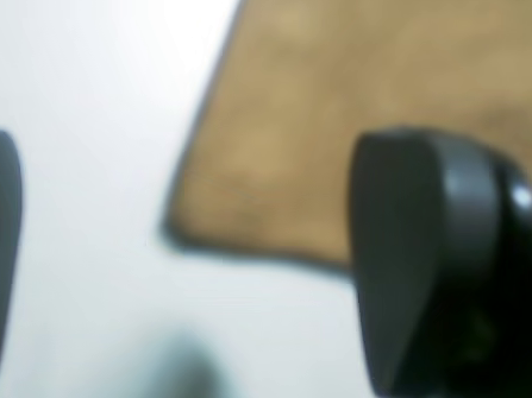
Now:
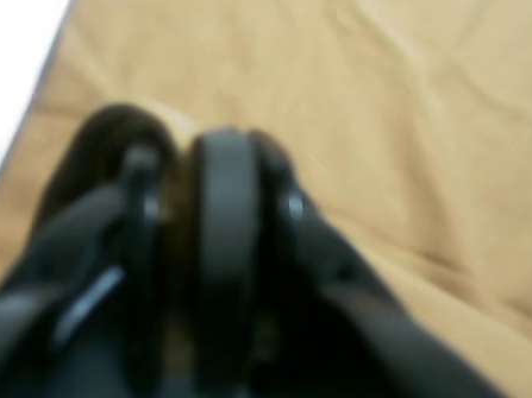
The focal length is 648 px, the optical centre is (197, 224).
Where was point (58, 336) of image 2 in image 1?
on the gripper
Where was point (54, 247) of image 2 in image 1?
on the gripper
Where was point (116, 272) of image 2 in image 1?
on the gripper
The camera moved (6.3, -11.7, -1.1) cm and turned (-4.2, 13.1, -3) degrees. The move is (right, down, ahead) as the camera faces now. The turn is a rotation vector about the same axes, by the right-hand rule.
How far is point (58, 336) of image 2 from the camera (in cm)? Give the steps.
Same point in image 1: it moves with the camera, so can't triangulate
Estimated depth ≈ 7.8 cm
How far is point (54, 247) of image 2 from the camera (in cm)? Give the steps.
Same point in image 1: it moves with the camera, so can't triangulate
Estimated depth ≈ 9.2 cm
